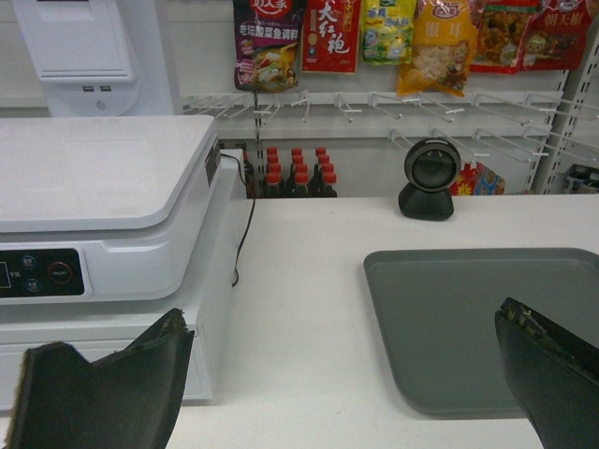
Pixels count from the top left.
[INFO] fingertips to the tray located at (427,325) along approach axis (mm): 241
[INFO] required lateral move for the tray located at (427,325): right
